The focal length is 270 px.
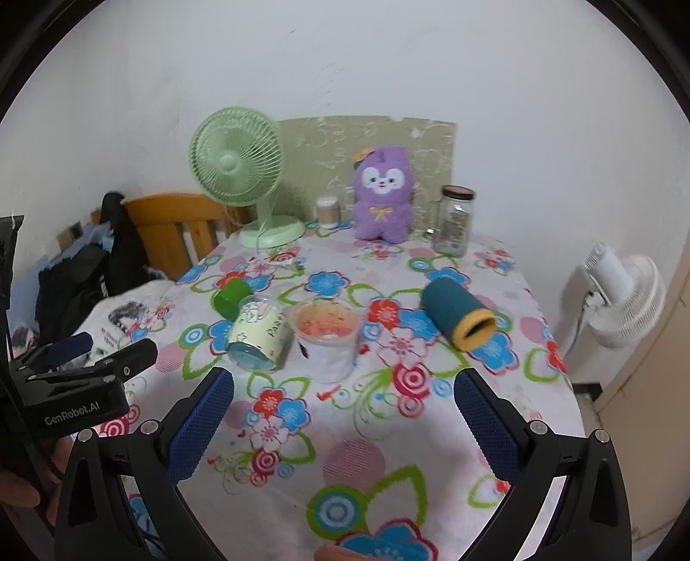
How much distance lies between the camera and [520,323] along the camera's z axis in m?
0.357

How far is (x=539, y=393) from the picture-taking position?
0.826 feet

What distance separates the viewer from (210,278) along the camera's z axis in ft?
1.623

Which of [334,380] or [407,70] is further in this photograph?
[407,70]

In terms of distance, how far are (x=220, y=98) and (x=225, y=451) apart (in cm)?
81.2

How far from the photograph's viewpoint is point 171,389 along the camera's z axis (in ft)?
0.919

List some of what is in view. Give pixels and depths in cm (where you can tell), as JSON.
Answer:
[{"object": "green fan", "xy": [244, 173], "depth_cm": 45.9}, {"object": "pale yellow label", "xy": [259, 335], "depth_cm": 28.2}, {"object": "white fan", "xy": [621, 298]}, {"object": "glass jar", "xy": [455, 222]}, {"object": "green cup", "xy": [230, 296], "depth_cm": 36.7}, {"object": "purple plush toy", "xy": [382, 194], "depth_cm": 54.0}]

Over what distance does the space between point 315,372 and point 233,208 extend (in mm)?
591

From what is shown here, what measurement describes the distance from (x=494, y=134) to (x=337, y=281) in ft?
1.696

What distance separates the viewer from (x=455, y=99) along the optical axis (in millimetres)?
449

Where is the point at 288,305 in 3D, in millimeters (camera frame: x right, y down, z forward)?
(-87, 16, 417)

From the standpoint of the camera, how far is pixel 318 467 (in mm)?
214

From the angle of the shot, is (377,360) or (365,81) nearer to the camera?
(377,360)

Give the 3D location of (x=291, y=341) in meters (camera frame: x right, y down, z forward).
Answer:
(-0.071, 0.063, 0.352)

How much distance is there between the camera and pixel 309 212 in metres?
0.704

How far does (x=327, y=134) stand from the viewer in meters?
0.569

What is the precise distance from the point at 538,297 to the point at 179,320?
0.944 metres

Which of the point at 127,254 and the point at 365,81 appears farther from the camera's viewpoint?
the point at 127,254
